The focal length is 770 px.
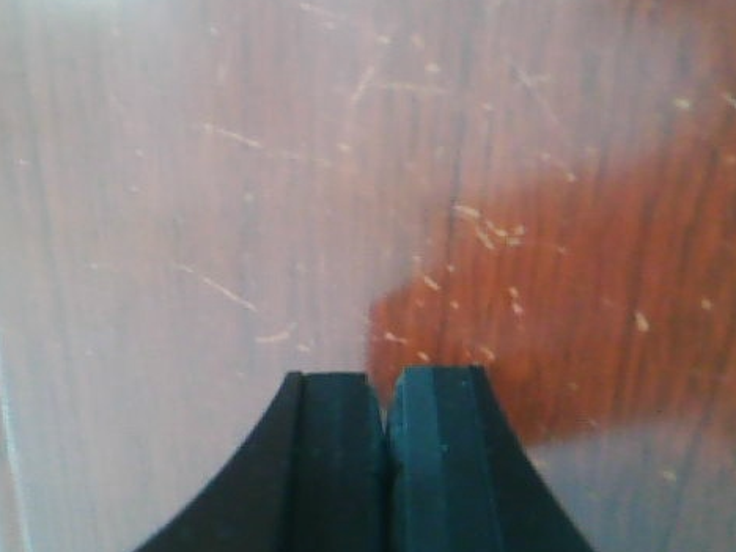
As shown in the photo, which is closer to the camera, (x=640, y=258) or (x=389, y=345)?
(x=640, y=258)

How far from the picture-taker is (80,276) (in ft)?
0.49

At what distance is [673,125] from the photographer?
0.323 feet

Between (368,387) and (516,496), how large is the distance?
2.6 centimetres

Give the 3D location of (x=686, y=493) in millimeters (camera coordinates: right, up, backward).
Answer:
(47, -32, -118)

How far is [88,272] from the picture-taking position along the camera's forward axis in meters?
0.15

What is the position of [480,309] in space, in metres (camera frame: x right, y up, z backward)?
(0.017, -0.005, -0.120)

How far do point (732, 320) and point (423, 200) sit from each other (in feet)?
0.15

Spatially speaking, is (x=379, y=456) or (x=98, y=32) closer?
(x=379, y=456)

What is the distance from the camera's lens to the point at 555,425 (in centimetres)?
12.2

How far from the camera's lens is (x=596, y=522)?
0.13m

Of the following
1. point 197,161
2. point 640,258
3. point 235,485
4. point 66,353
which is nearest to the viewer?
point 235,485

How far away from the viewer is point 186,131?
127 millimetres

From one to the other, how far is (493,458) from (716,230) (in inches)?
1.66

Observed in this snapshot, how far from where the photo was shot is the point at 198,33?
0.391 feet

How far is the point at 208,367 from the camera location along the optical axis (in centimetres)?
14.6

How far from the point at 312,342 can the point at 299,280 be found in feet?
0.04
